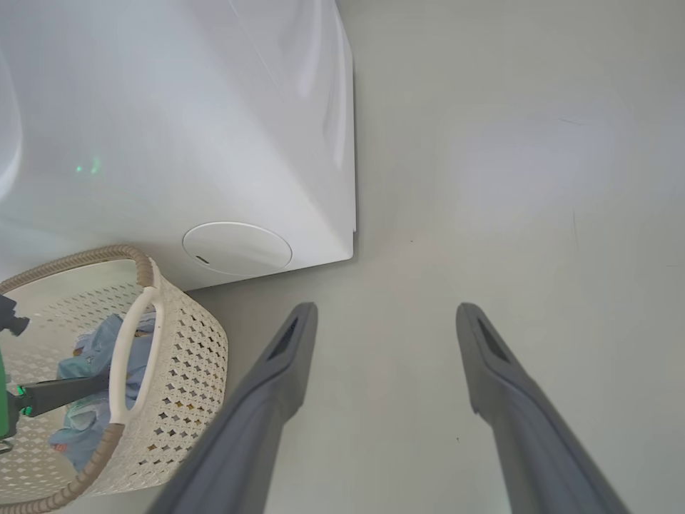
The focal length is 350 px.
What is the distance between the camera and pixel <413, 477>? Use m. 0.283 m
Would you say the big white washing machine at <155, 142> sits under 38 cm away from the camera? yes
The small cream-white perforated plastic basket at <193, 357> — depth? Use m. 0.344 m
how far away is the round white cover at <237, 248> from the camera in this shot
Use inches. 14.4 in
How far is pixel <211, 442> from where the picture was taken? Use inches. 2.5 in
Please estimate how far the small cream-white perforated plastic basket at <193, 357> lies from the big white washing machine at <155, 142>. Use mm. 198 mm
